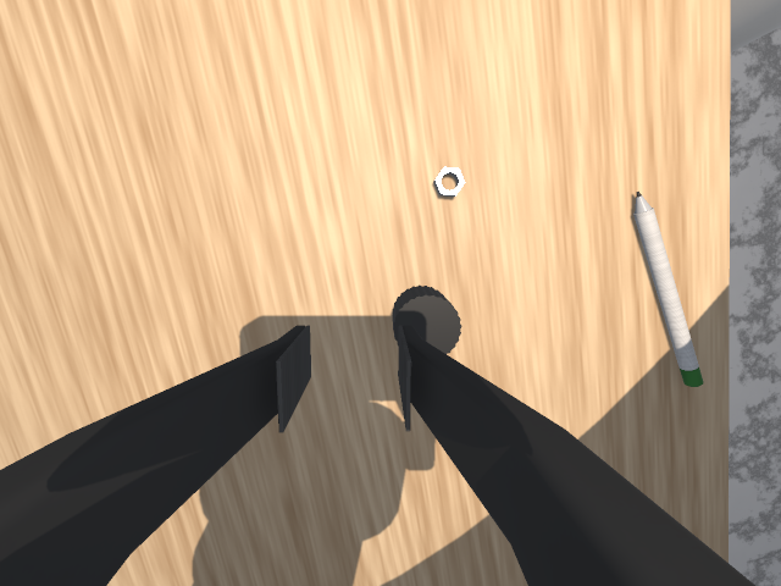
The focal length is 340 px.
- What's the remaining forward stroke to the pen located at (x=666, y=292)? Tell me briefly.
- 30 mm or so.
- Lateral offset, tool tip to the nut located at (x=455, y=176)? Tell me briefly.
- Estimate: 48 mm right.
- As the gripper's camera sees it, which way, up or down, to aim at the cap located at (x=427, y=316)? Tell me briefly.
- The gripper should go up.
- What distance is the point at (x=370, y=154) from the robot's fingertips? Tell me briefly.
- Distance is 97 mm.
- State whether the pen located at (x=666, y=292) appears left or right of the gripper. Tell me briefly.
- I'd say right.
- Per the end effector's camera, does it need to go up or down to point at the pen located at (x=666, y=292)? Tell me briefly.
- That's a move up.
